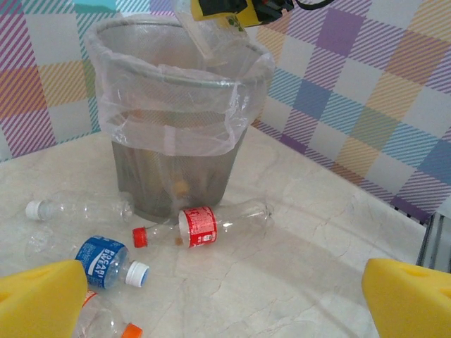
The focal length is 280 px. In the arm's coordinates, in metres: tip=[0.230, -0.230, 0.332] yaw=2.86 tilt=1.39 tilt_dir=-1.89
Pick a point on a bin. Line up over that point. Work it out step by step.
Bin: pixel (177, 176)
Going straight down, the gripper lands: below the image
Gap right in the image: about -0.034 m
Gap up in the image: about 0.279 m
Image right, in the arm's axes = (cos(yaw), sin(yaw)) = (cos(2.86), sin(2.86)) = (-0.961, 0.278)
Image up, in the arm's axes = (-sin(yaw), cos(yaw)) = (-0.278, -0.961)
Move = gap right * image right + gap up * image up = -0.034 * (-0.961, 0.278) + 0.279 * (-0.278, -0.961) = (-0.045, -0.278) m
New position = tip + move = (0.230, -0.230) + (-0.045, -0.278) = (0.185, -0.508) m
Length of the move = sqrt((-0.045)^2 + (-0.278)^2) = 0.282 m
Lined up before moving (within 0.02 m)? 0.282 >= 0.02, so no
